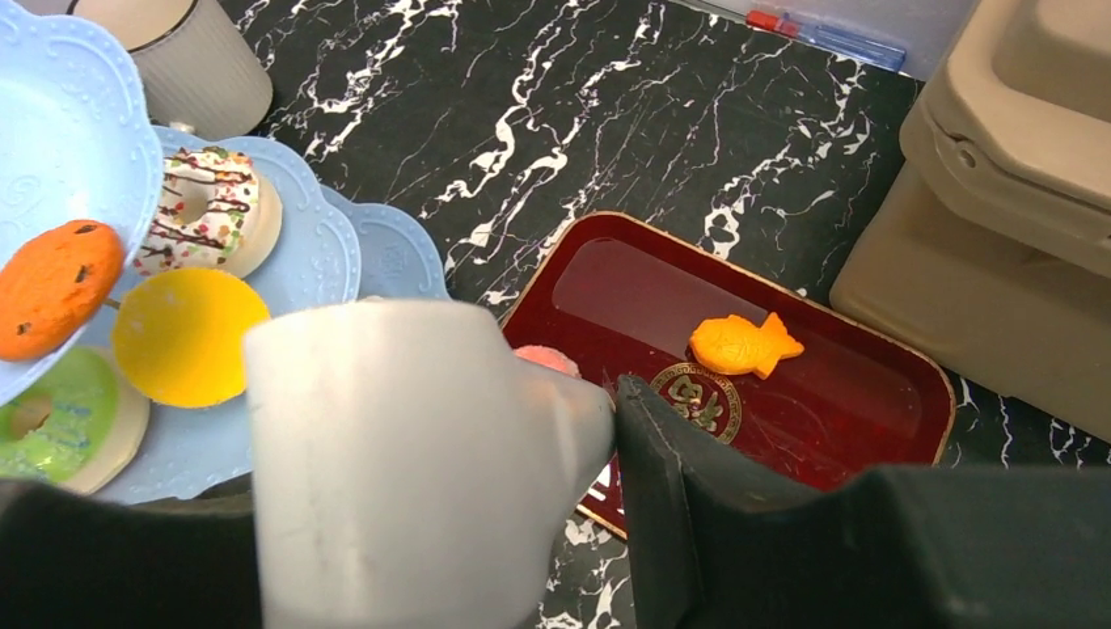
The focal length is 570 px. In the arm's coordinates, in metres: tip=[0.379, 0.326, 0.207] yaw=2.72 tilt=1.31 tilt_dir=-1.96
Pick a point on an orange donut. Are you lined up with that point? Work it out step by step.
Orange donut: pixel (59, 275)
Where the gripper would land if it went straight down: (578, 490)
Error right in the picture ≈ -0.122 m
Error up in the picture ≈ 0.028 m
Picture right, in the arm's axes = (cos(yaw), sin(yaw)) = (cos(2.72), sin(2.72)) = (-0.912, 0.409)
Picture up, in the arm's axes = (-sin(yaw), cos(yaw)) = (-0.409, -0.912)
Move = error right × picture right + error up × picture up = -0.122 × (-0.912, 0.409) + 0.028 × (-0.409, -0.912) = (0.100, -0.075) m
Goal = tip + move = (0.379, 0.326) + (0.100, -0.075) = (0.479, 0.251) m
Distance to move = √(0.100² + (-0.075)²) = 0.125 m
Lined up (within 0.02 m)? 0.125 ≥ 0.02, so no
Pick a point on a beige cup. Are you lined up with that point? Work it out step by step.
Beige cup: pixel (206, 81)
Where the gripper would land if it went straight down: (578, 490)
Error right in the picture ≈ -0.244 m
Error up in the picture ≈ 0.264 m
Picture right, in the arm's axes = (cos(yaw), sin(yaw)) = (cos(2.72), sin(2.72)) = (-0.912, 0.409)
Picture up, in the arm's axes = (-sin(yaw), cos(yaw)) = (-0.409, -0.912)
Move = error right × picture right + error up × picture up = -0.244 × (-0.912, 0.409) + 0.264 × (-0.409, -0.912) = (0.115, -0.341) m
Goal = tip + move = (0.379, 0.326) + (0.115, -0.341) = (0.494, -0.015) m
Distance to move = √(0.115² + (-0.341)²) = 0.360 m
Lined up (within 0.02 m)? 0.360 ≥ 0.02, so no
